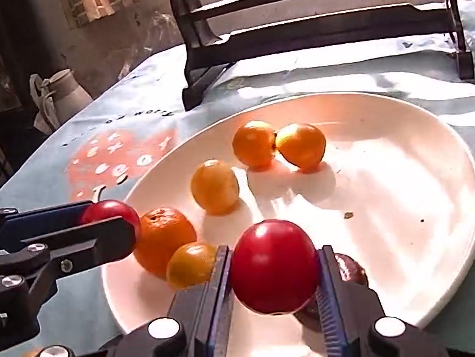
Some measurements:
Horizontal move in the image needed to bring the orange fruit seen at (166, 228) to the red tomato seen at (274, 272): right.
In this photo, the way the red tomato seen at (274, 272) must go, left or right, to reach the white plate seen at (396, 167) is right.
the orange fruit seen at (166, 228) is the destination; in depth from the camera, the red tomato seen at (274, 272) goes farther
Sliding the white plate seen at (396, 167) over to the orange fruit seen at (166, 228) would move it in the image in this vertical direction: down.
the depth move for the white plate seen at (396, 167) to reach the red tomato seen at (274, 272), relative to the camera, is closer
